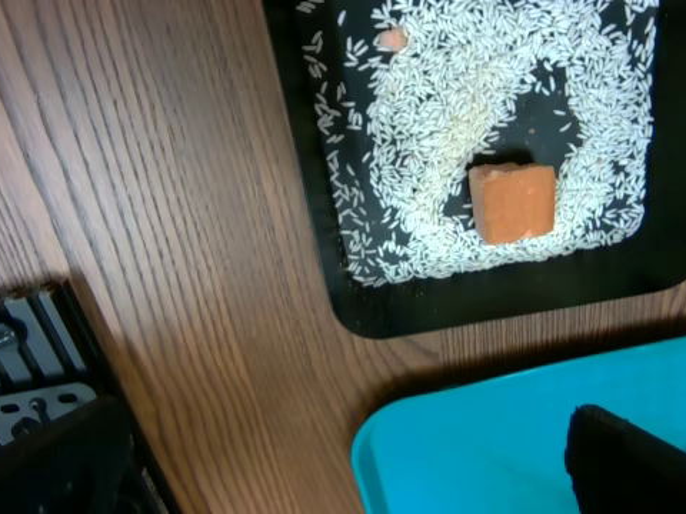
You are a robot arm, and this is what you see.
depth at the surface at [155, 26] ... 21cm
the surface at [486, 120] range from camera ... 23cm
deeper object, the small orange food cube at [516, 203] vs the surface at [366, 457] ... the surface at [366, 457]
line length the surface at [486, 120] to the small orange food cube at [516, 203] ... 4cm
